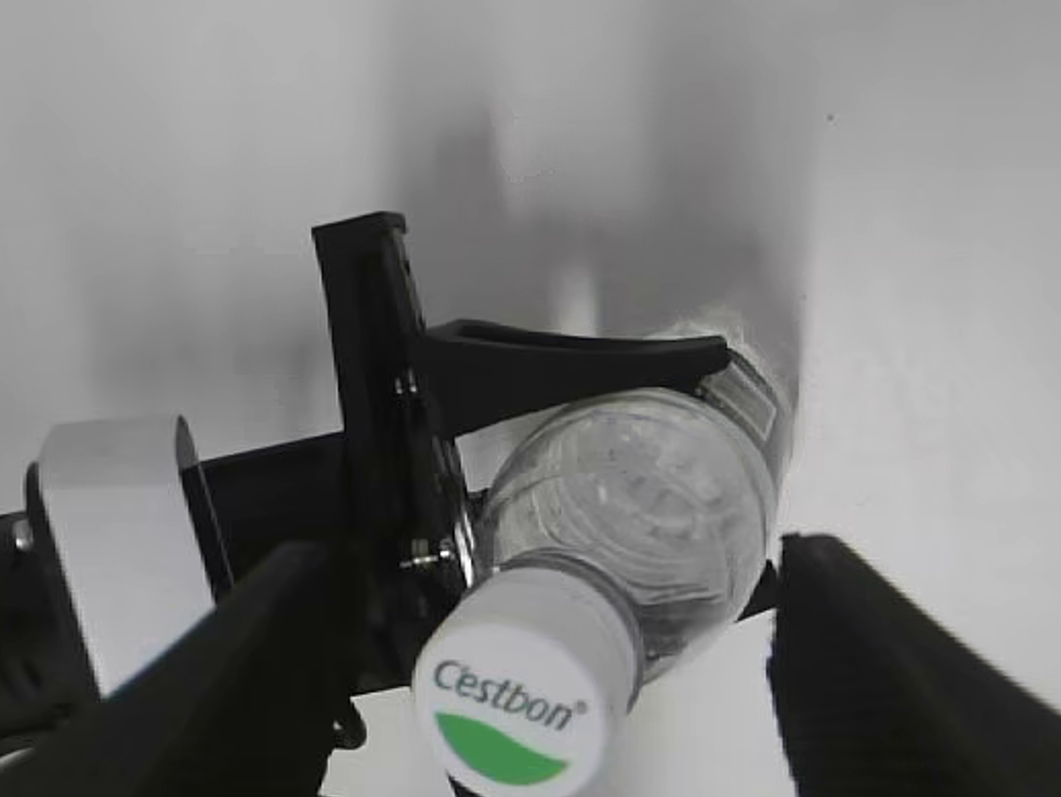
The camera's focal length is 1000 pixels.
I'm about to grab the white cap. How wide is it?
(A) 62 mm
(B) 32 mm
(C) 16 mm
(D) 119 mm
(B) 32 mm
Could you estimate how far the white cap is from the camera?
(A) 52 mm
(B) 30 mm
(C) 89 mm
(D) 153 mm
(D) 153 mm
